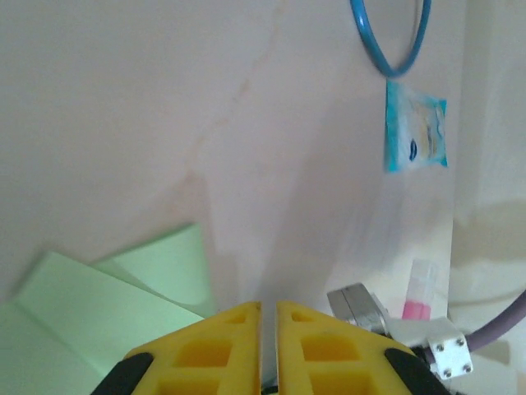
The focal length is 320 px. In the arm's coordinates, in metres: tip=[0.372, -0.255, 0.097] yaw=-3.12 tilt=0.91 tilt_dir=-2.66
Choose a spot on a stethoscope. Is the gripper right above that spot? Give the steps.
Stethoscope: at (371, 45)
Where the gripper would land: (136, 266)
Offset right in the picture ≈ 0.212 m
Offset up in the picture ≈ 0.148 m
Picture right, in the arm's axes = (cos(yaw), sin(yaw)) = (cos(-3.12), sin(-3.12)) = (-1.000, -0.022)
Picture up, in the arm's axes = (-sin(yaw), cos(yaw)) = (0.022, -1.000)
Move = offset right × picture right + offset up × picture up = 0.212 × (-1.000, -0.022) + 0.148 × (0.022, -1.000) = (-0.209, -0.153) m
New position = tip + move = (0.372, -0.255) + (-0.209, -0.153) = (0.163, -0.408) m
Length of the move = √((-0.209)² + (-0.153)²) = 0.259 m
Lined up (within 0.02 m)? 0.259 ≥ 0.02, so no
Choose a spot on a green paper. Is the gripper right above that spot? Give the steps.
Green paper: at (97, 313)
Where the gripper would land: (136, 266)
Offset right in the picture ≈ -0.018 m
Offset up in the picture ≈ -0.017 m
Picture right, in the arm's axes = (cos(yaw), sin(yaw)) = (cos(-3.12), sin(-3.12)) = (-1.000, -0.022)
Picture up, in the arm's axes = (-sin(yaw), cos(yaw)) = (0.022, -1.000)
Move = offset right × picture right + offset up × picture up = -0.018 × (-1.000, -0.022) + (-0.017) × (0.022, -1.000) = (0.018, 0.017) m
New position = tip + move = (0.372, -0.255) + (0.018, 0.017) = (0.390, -0.238) m
Length of the move = √(0.018² + 0.017²) = 0.025 m
Lined up (within 0.02 m)? 0.025 ≥ 0.02, so no
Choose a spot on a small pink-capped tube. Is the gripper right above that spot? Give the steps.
Small pink-capped tube: at (421, 290)
Where the gripper would land: (136, 266)
Offset right in the picture ≈ 0.368 m
Offset up in the picture ≈ -0.116 m
Picture right, in the arm's axes = (cos(yaw), sin(yaw)) = (cos(-3.12), sin(-3.12)) = (-1.000, -0.022)
Picture up, in the arm's axes = (-sin(yaw), cos(yaw)) = (0.022, -1.000)
Move = offset right × picture right + offset up × picture up = 0.368 × (-1.000, -0.022) + (-0.116) × (0.022, -1.000) = (-0.371, 0.108) m
New position = tip + move = (0.372, -0.255) + (-0.371, 0.108) = (0.001, -0.147) m
Length of the move = √((-0.371)² + 0.108²) = 0.386 m
Lined up (within 0.02 m)? 0.386 ≥ 0.02, so no
